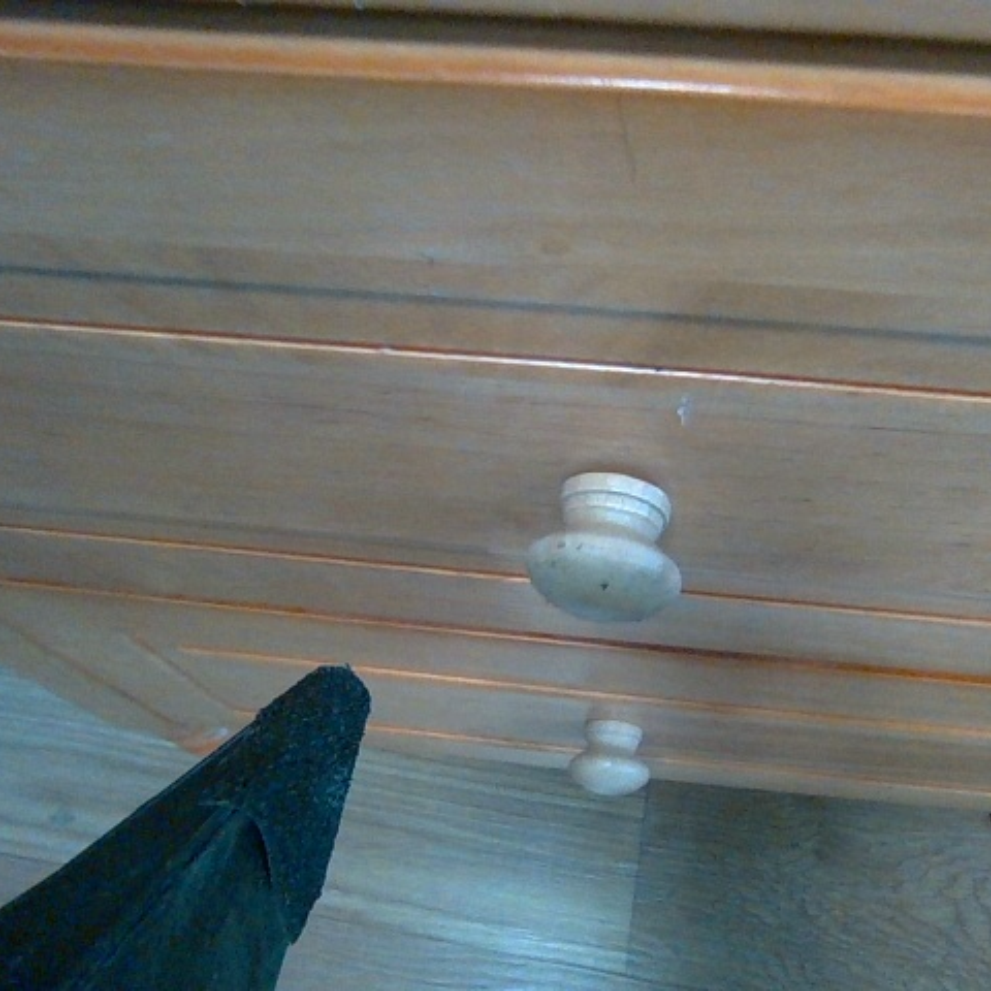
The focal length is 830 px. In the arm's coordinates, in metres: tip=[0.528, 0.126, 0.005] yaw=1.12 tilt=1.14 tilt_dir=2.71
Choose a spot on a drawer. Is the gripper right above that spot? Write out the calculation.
Drawer: pixel (909, 465)
Spot straight below the gripper: (636, 982)
Gap right in the image ≈ 0.038 m
Gap up in the image ≈ 0.034 m
Image right, in the arm's axes = (cos(yaw), sin(yaw)) = (cos(1.12), sin(1.12)) = (0.436, 0.900)
Image up, in the arm's axes = (-sin(yaw), cos(yaw)) = (-0.900, 0.436)
Move = gap right × image right + gap up × image up = 0.038 × (0.436, 0.900) + 0.034 × (-0.900, 0.436) = (-0.014, 0.049) m
Target = tip + move = (0.528, 0.126) + (-0.014, 0.049) = (0.514, 0.175) m
Distance to move = √((-0.014)² + 0.049²) = 0.051 m
Lined up (within 0.02 m)? 0.051 ≥ 0.02, so no
